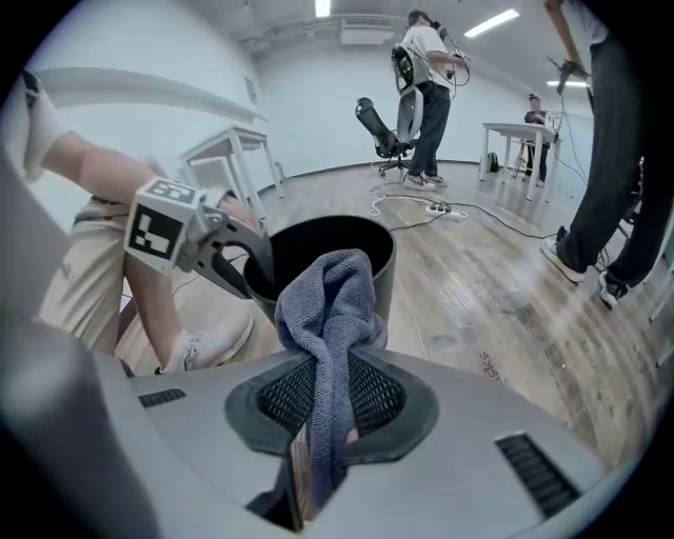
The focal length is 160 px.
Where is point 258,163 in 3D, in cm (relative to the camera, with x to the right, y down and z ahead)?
(-137.0, -187.4, 243.1)

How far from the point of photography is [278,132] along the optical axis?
103.68 inches

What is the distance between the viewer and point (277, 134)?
266.2 cm

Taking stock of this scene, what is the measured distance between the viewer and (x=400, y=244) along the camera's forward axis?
2.077 ft

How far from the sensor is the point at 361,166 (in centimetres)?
301.1

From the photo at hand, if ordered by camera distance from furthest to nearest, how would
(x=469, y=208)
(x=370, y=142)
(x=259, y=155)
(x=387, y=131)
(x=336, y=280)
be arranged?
(x=370, y=142), (x=259, y=155), (x=387, y=131), (x=469, y=208), (x=336, y=280)

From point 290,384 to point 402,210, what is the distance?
41.56 inches

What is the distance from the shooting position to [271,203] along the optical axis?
172.5 cm

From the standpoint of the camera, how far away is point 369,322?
0.109 m

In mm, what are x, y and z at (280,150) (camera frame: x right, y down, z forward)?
(-1148, -2508, 2868)

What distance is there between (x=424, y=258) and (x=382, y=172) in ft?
6.683

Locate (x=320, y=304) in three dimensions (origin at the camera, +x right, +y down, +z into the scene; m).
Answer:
(-0.009, 0.024, 0.102)

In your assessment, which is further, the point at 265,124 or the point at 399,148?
the point at 265,124

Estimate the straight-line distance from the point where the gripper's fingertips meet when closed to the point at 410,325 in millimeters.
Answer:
330

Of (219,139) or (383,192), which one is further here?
(383,192)

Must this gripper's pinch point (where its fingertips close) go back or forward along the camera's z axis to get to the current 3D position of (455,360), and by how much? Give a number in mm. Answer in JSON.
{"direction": "forward", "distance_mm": 160}

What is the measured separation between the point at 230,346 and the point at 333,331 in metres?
0.409

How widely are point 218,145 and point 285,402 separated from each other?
162.4 centimetres

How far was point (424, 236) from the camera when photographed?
0.658 metres

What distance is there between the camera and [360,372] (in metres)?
0.080

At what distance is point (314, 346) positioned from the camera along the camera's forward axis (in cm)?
9.1

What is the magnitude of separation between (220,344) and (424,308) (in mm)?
539

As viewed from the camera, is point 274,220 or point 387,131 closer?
point 274,220

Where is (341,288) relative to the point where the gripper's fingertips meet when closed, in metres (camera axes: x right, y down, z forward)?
(0.012, -0.038, 0.005)

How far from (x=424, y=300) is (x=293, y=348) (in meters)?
0.419

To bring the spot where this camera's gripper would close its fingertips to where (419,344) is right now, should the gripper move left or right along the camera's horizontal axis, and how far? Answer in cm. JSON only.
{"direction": "right", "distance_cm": 20.0}

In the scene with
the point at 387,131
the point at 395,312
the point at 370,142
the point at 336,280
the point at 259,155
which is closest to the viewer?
the point at 336,280
